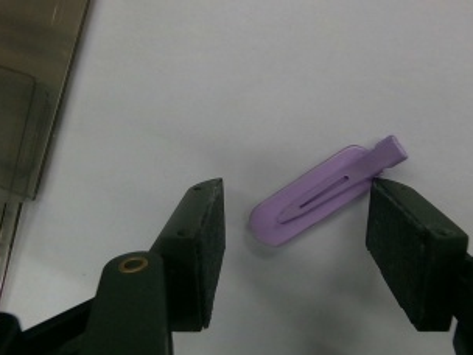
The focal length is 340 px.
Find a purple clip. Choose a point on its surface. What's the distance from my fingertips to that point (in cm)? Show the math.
Where the fingertips would meet: pixel (296, 206), depth ~ 11.2 cm
Purple clip: pixel (335, 182), depth ~ 10.6 cm
Forward = object depth - fingertip depth = 10.6 - 11.2 = -0.6 cm
Right of the fingertips ~ 1.2 cm
Down from the fingertips ~ -0.8 cm
Total distance = sqrt(forward**2 + right**2 + down**2) = sqrt((-0.6)**2 + 1.2**2 + (-0.8)**2) = 1.6 cm
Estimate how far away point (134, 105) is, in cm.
12.0
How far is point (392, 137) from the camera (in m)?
0.09
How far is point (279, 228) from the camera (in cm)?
10.9
